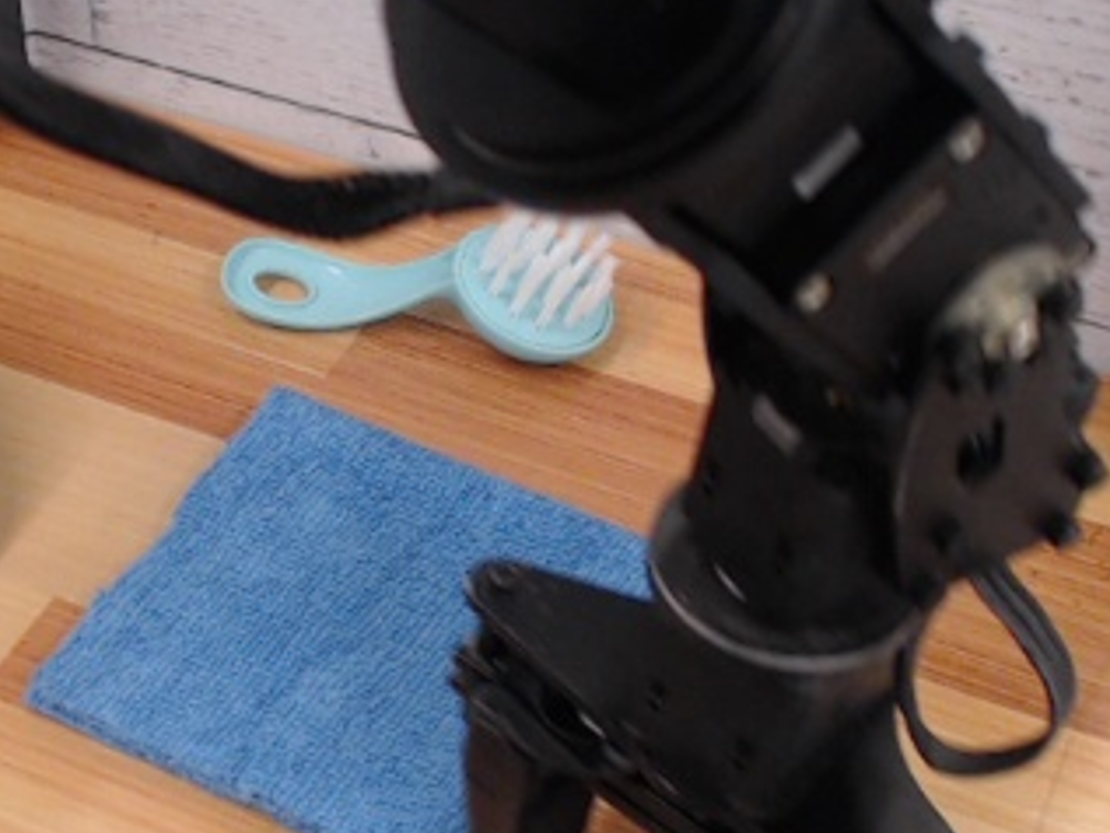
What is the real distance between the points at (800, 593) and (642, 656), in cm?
4.3
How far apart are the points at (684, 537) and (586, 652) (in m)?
0.048
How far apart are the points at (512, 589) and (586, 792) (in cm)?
5.4
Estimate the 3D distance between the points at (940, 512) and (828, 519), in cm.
1.4
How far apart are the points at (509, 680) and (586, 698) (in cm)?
2.2
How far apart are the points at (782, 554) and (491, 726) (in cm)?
8.5
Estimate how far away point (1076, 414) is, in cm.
29.3
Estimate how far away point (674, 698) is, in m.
0.328
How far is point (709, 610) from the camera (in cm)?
30.1
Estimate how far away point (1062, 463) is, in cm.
28.2
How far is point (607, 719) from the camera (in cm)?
34.4
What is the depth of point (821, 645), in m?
0.298
